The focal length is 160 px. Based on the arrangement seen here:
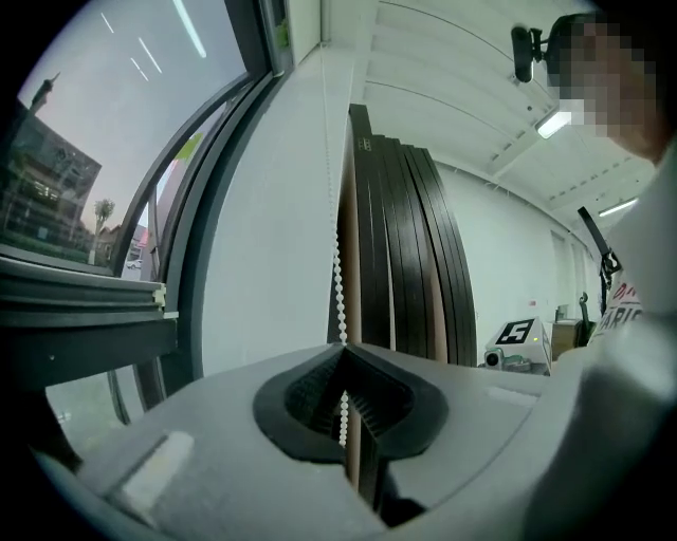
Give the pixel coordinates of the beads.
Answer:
(339, 284)

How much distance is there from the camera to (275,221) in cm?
28.5

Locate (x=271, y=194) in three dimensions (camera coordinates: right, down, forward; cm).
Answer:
(-13.9, -14.9, 29.3)

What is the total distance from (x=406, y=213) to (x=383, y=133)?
1.605 m

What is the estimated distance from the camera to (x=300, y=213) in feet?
0.954

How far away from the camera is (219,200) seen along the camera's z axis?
0.271 metres

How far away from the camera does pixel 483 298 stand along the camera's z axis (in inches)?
53.05

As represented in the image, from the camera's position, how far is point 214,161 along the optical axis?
24.7 cm

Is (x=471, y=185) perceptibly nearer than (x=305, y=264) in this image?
No

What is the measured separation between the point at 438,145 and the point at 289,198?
2.094 meters

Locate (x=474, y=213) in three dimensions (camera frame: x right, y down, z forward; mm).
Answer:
(1590, -645, 1503)

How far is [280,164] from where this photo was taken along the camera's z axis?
0.306m

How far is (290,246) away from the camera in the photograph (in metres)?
0.280

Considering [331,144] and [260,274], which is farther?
[331,144]

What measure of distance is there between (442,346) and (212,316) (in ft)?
2.034

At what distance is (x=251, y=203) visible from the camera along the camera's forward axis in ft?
0.945

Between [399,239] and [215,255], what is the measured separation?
0.479 meters

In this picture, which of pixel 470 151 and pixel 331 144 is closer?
pixel 331 144
